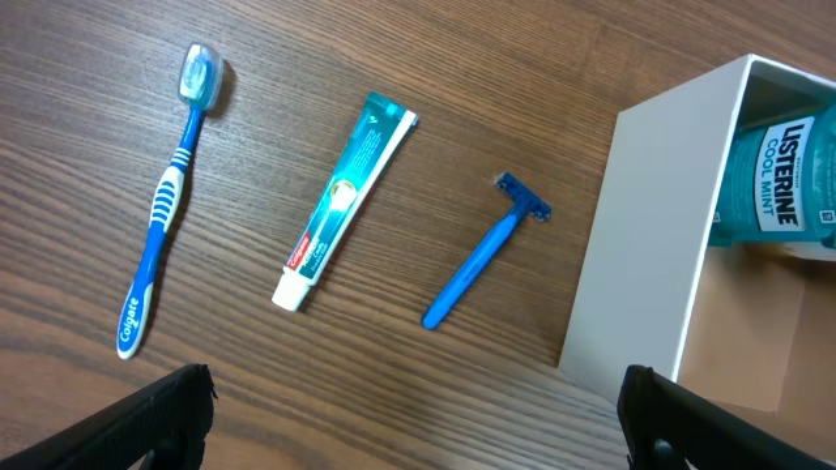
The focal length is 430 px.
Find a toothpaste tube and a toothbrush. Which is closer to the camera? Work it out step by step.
Toothpaste tube: pixel (387, 122), depth ≈ 26.3 cm
Toothbrush: pixel (201, 72), depth ≈ 23.6 cm
Comparison: 23.6 < 26.3
Answer: toothbrush
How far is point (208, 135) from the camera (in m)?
0.256
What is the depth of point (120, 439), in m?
0.067
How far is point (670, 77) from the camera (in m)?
0.302
